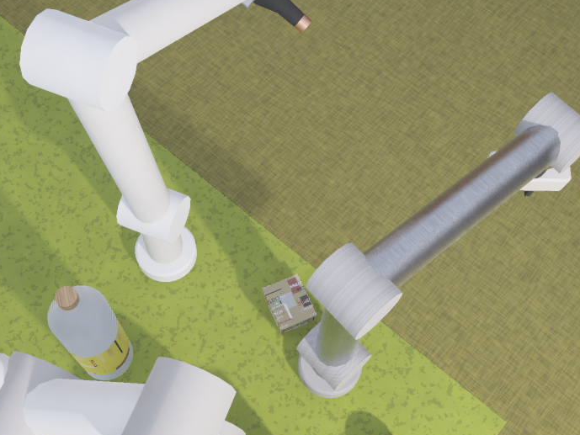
The distance between the lens and the bottle near <90, 331> is 1.1 m.
The real-world distance between the box near <289, 304> and the bottle near <90, 331> is approximately 0.4 m.
The camera sees the box near <289, 304> at a depth of 1.3 m.
